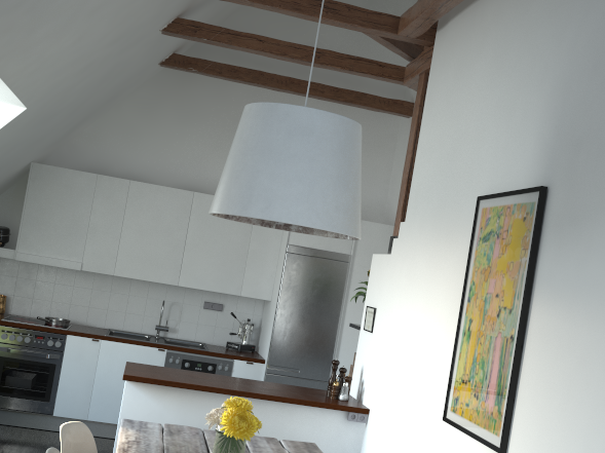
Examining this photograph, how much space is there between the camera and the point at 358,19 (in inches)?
246

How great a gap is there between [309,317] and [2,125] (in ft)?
11.0

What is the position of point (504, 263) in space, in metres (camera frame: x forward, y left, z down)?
(4.22, -0.95, 0.17)

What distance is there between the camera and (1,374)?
808 cm

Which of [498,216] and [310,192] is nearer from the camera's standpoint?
[310,192]

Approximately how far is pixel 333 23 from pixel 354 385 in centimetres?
263

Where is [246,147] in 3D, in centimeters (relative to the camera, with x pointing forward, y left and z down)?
(395, 24, -34)

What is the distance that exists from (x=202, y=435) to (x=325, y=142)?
6.62 feet

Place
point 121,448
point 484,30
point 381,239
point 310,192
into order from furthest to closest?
1. point 381,239
2. point 484,30
3. point 121,448
4. point 310,192

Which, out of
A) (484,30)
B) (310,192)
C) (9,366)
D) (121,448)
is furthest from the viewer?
(9,366)

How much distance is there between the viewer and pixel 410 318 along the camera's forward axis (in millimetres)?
5665

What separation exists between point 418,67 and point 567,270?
3261 millimetres

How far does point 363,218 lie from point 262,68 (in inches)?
72.2

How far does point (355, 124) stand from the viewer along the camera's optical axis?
4.03 metres

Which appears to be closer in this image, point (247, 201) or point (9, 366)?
point (247, 201)

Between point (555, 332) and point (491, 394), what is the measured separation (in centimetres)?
60

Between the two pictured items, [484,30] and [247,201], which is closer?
[247,201]

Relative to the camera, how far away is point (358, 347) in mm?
6848

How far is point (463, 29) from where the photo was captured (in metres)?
5.65

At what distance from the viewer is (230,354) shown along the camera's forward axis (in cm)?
841

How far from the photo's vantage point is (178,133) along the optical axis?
9.13 metres

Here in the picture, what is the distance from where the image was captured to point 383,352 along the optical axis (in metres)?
6.14

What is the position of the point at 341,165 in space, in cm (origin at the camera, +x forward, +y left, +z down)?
(393, -17, -26)
